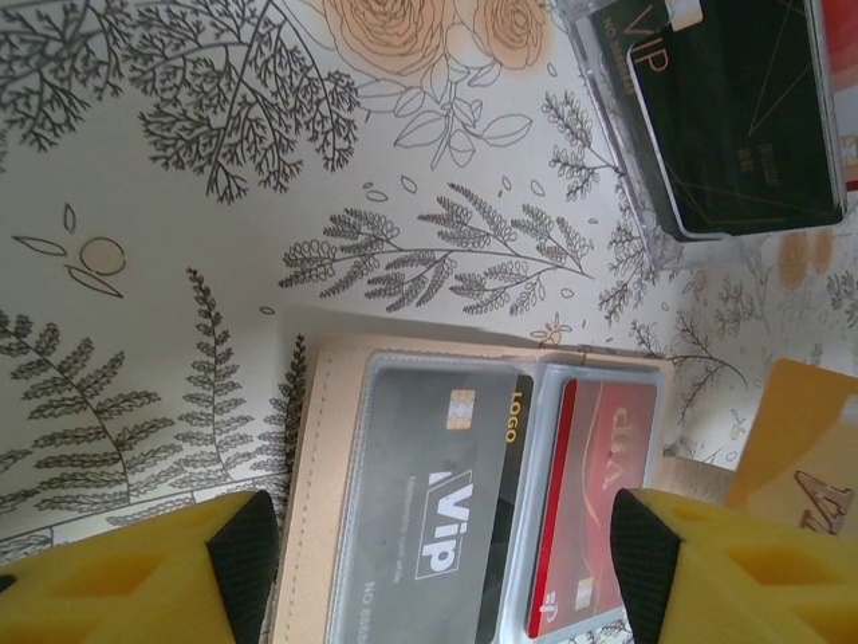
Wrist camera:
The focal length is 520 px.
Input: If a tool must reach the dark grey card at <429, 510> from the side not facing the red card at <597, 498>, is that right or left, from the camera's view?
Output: Left
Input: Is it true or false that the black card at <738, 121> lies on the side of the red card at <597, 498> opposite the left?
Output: True
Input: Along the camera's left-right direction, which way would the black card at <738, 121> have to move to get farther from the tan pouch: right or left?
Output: Right
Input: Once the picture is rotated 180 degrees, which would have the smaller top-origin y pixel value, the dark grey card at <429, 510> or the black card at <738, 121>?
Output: The dark grey card
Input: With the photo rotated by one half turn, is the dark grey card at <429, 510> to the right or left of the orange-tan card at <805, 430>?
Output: Right
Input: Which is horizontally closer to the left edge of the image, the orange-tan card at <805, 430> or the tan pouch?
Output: The tan pouch
